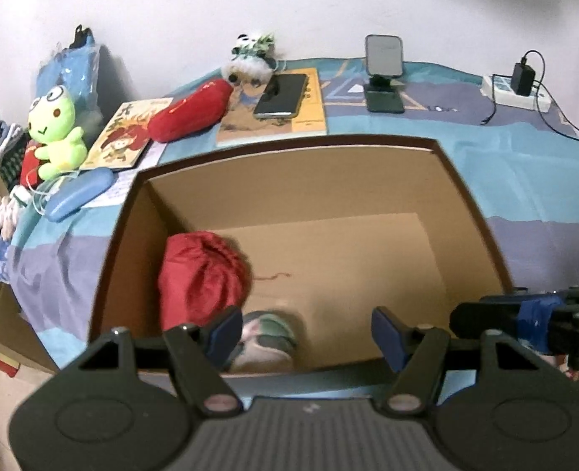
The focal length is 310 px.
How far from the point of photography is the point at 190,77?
62.5 cm

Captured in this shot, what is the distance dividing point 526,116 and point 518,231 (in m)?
0.338

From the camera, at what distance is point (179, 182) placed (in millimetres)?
308

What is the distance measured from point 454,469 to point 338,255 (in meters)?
0.302

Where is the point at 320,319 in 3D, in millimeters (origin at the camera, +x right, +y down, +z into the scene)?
(30, 81, 293)

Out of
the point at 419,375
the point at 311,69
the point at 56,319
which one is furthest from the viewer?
the point at 311,69

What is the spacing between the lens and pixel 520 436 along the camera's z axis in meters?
0.036

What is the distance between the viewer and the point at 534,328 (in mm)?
87

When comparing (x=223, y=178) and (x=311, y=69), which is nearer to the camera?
(x=223, y=178)

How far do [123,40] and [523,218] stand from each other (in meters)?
0.835

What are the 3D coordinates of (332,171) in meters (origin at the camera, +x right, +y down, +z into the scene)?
(0.044, -0.066, 0.318)

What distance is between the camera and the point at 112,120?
21.91 inches

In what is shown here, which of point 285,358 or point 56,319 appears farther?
point 56,319

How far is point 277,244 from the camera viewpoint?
1.153 feet

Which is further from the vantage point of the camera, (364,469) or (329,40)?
(329,40)

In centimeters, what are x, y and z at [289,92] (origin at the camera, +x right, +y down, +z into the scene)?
(-0.3, -25.8, 52.7)

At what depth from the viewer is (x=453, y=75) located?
552mm

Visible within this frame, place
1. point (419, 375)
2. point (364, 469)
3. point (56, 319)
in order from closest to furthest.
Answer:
point (364, 469), point (419, 375), point (56, 319)

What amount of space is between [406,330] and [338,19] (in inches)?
24.12

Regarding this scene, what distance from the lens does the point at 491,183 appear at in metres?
0.373

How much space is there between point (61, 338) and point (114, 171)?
30.2cm

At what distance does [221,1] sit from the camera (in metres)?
0.481

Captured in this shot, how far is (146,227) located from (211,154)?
0.099 metres
